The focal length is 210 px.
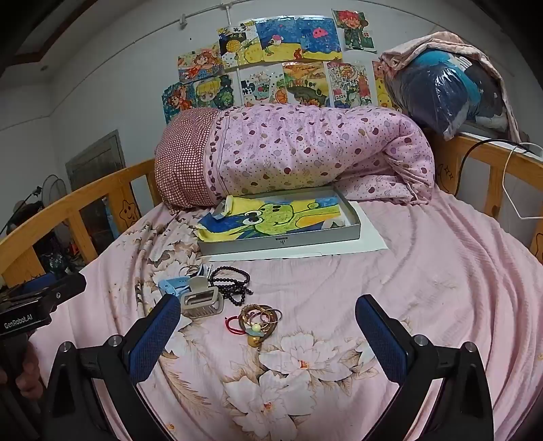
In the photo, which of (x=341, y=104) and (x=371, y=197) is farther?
(x=341, y=104)

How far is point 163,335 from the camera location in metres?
0.082

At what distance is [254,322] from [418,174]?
0.540 metres

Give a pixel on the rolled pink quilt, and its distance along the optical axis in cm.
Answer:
(305,152), 50.3 cm

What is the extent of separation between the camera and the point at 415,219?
1.285 ft

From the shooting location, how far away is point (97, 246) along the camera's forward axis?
64.81 inches

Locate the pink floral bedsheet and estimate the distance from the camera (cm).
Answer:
[424, 271], 26.8 cm

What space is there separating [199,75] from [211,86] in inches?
4.96

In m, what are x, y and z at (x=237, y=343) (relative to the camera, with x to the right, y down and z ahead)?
(-0.039, 0.138, 0.241)

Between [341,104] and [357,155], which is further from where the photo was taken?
[341,104]

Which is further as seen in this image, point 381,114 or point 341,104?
point 341,104

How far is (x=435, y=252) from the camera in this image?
0.950 feet

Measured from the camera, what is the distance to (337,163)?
50.2 cm

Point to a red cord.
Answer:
(227,325)

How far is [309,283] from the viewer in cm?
32.2

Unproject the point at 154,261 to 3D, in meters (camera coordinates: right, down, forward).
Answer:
(-0.265, 0.059, 0.436)

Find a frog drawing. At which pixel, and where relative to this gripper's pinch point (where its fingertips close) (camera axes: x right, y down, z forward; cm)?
[275,218], offset (1.9, -8.2, 41.1)

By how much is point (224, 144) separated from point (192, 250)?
0.348 metres

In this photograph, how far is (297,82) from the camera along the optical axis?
995 mm

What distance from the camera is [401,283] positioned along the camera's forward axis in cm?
27.0

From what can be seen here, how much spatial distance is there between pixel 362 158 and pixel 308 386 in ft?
1.782
